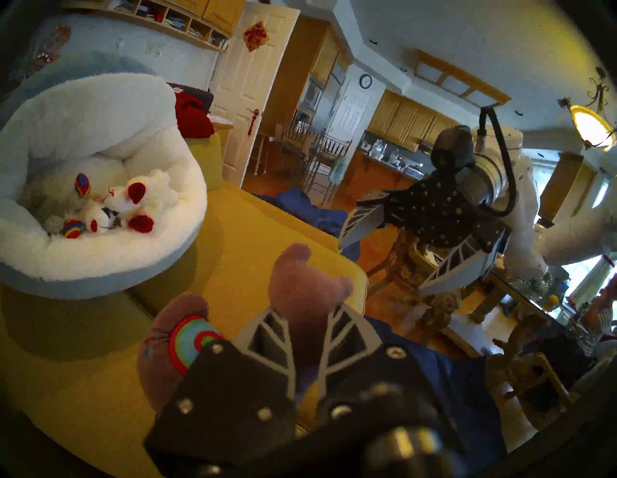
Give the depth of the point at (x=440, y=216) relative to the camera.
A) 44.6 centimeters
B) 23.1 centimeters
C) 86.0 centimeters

B) 23.1 centimeters

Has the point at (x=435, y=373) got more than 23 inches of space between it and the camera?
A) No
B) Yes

B) Yes

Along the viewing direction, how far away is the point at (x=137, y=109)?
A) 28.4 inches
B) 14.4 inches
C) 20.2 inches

B) 14.4 inches

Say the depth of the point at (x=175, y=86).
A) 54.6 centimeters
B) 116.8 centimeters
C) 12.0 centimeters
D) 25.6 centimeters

B) 116.8 centimeters

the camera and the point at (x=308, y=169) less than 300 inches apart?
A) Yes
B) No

A) Yes

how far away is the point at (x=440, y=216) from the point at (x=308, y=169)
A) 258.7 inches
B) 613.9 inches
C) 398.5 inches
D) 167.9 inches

D) 167.9 inches

